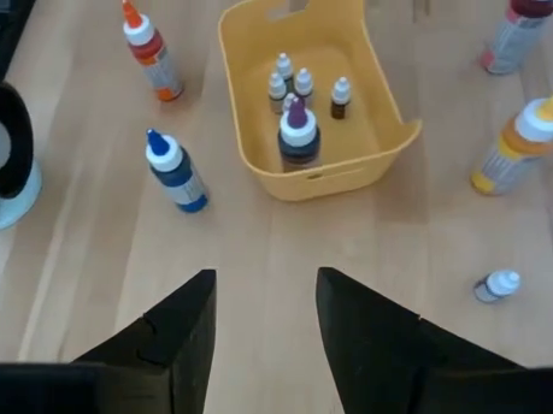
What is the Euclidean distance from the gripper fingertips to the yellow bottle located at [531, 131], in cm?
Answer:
26.8
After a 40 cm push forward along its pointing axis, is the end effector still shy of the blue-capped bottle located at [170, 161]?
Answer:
No
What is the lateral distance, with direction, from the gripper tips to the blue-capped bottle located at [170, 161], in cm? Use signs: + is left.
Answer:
+6.0
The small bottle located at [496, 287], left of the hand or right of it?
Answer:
right
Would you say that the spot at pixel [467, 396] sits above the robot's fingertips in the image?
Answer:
No
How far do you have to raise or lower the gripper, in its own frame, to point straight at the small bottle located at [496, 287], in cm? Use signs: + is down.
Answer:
+9.0
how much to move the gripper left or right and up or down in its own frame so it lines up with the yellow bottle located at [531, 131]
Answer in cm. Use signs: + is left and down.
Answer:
(-19.9, -2.2)
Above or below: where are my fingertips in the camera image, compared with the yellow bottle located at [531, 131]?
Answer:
Below
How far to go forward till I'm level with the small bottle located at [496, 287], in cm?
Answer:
15.8
